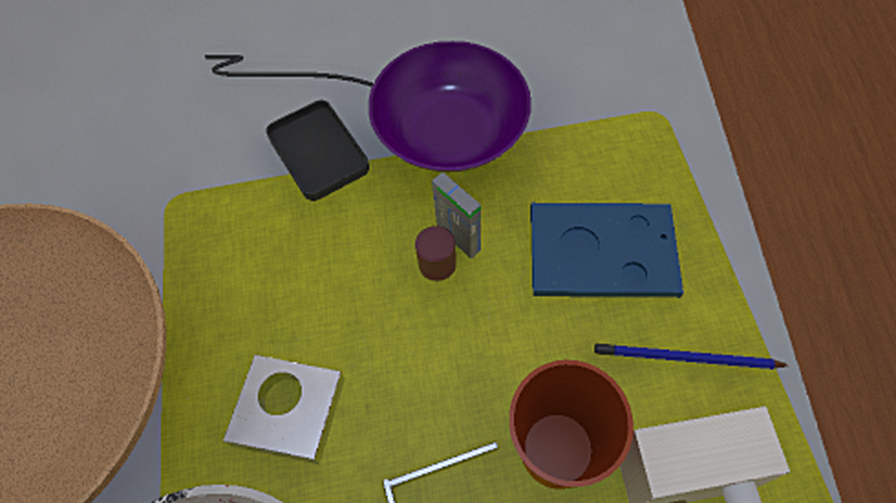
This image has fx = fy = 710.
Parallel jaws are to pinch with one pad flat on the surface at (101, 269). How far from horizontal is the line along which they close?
About 49 degrees
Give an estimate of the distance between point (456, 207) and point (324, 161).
About 0.16 m
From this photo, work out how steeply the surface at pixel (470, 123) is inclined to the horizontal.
About 0 degrees
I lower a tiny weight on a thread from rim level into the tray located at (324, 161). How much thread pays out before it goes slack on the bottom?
About 0.01 m
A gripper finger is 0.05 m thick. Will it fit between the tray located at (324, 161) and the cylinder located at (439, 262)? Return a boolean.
True
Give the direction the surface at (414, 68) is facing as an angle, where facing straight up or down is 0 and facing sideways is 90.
About 57 degrees
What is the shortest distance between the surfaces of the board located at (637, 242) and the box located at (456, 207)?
About 0.04 m
